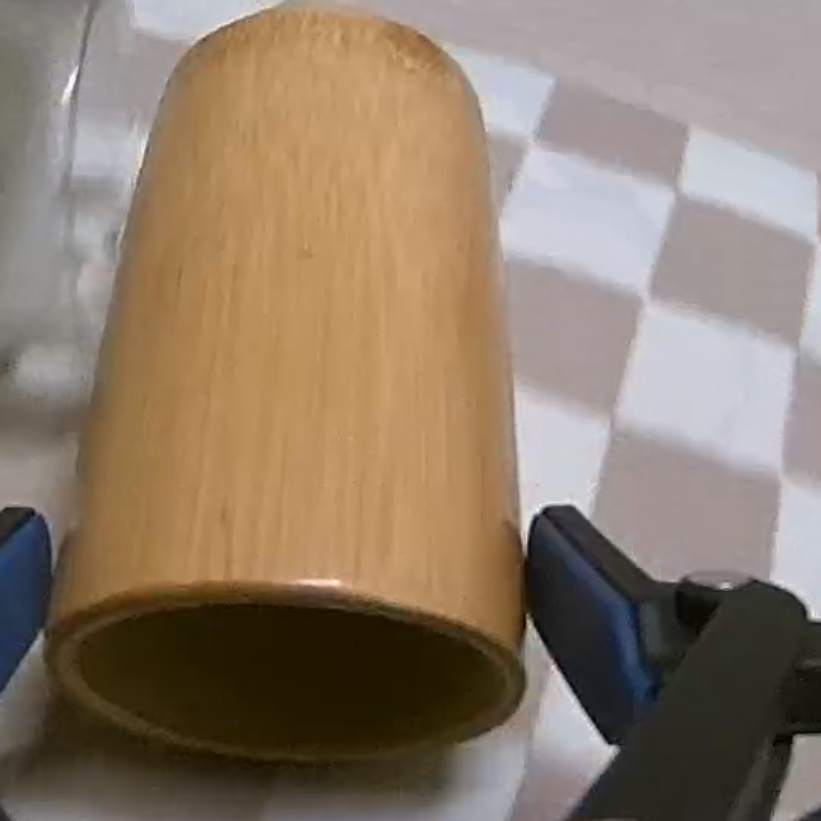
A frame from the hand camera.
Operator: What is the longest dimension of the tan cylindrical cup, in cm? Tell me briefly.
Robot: Approximately 11.6 centimeters.
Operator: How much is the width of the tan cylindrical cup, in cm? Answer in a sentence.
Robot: It's about 5.5 centimeters across.
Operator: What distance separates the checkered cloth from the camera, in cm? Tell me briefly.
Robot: 24.7 centimeters, roughly.
